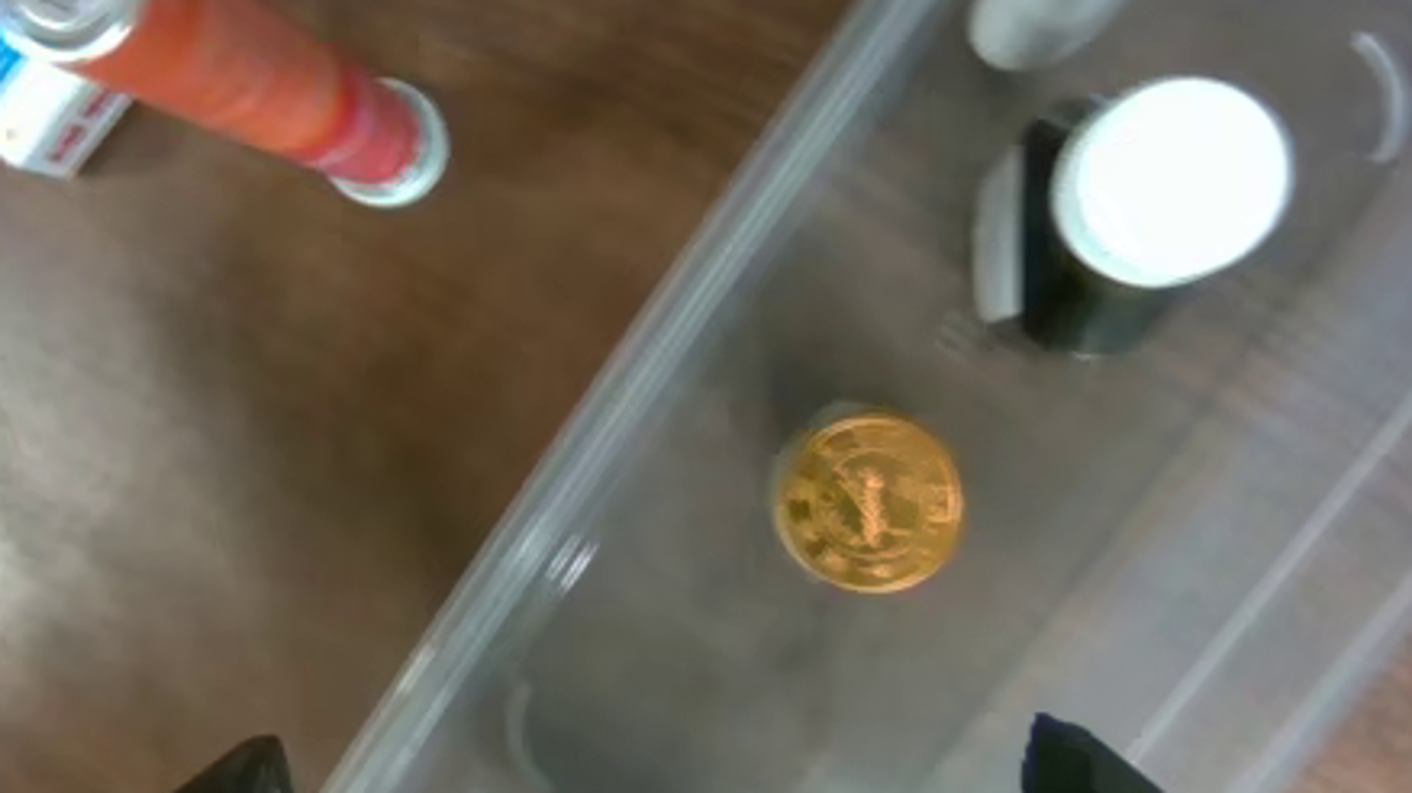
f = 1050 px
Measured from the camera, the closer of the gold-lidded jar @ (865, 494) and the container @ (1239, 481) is the gold-lidded jar.
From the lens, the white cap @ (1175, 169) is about six inches away.
